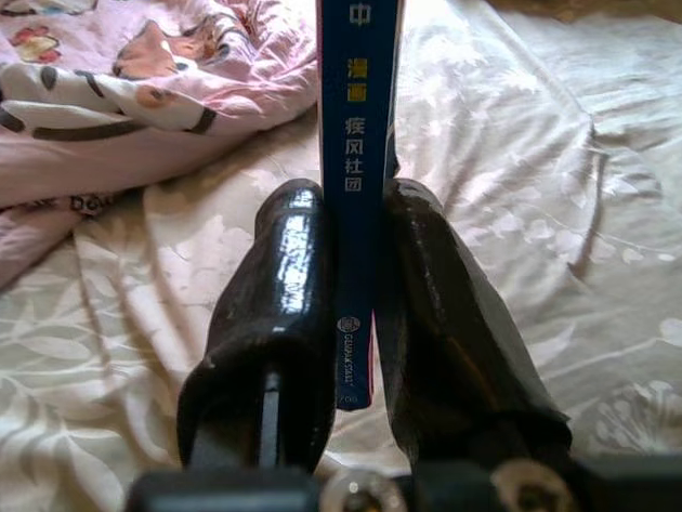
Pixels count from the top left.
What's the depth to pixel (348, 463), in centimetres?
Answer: 22.2 centimetres
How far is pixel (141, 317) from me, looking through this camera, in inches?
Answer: 10.4 inches
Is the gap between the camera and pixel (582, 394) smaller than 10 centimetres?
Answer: nope
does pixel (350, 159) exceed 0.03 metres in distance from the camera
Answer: yep
